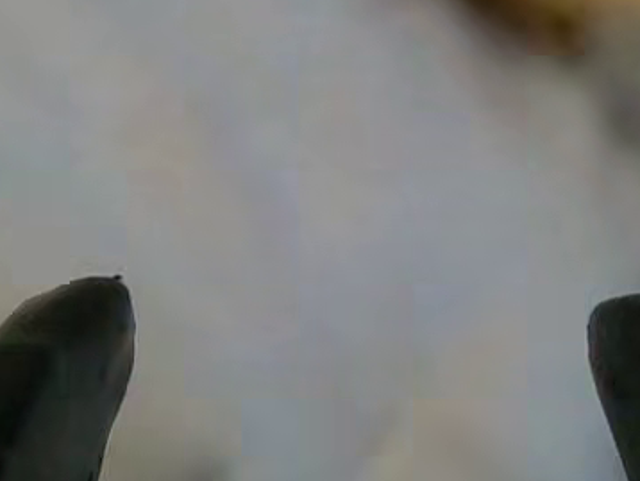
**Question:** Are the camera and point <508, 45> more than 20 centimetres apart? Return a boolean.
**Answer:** True

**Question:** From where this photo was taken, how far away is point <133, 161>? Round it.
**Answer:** Somewhere near 22 centimetres.

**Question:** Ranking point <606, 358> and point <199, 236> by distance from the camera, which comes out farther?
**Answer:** Point <199, 236> is the more distant one.

